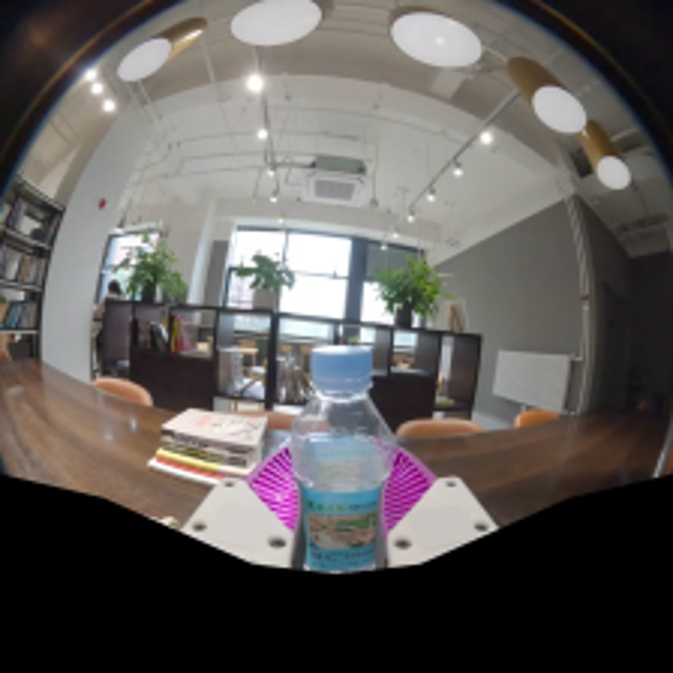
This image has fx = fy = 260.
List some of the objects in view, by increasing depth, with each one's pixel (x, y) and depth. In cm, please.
- book: [211, 431]; 52.4 cm
- orange chair: [274, 419]; 87.0 cm
- orange chair: [431, 425]; 91.7 cm
- orange chair: [539, 416]; 100.5 cm
- green potted plant: [151, 268]; 153.9 cm
- green potted plant: [413, 289]; 180.5 cm
- green potted plant: [265, 274]; 181.7 cm
- whiteboard: [533, 380]; 274.6 cm
- ceiling air conditioner: [328, 178]; 314.2 cm

